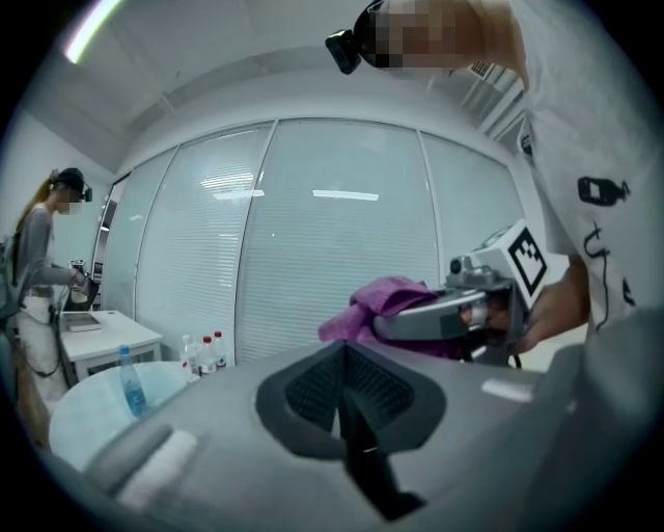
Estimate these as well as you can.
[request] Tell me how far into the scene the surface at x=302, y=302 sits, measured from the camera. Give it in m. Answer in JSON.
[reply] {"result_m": 0.759}
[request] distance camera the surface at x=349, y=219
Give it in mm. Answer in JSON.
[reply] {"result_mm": 829}
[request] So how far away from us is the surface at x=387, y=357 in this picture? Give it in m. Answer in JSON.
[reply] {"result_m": 0.077}
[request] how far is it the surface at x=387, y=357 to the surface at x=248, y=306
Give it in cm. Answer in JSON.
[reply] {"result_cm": 85.5}
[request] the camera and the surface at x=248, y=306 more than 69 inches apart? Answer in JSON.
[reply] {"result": false}
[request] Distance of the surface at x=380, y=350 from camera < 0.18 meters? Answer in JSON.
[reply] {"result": true}
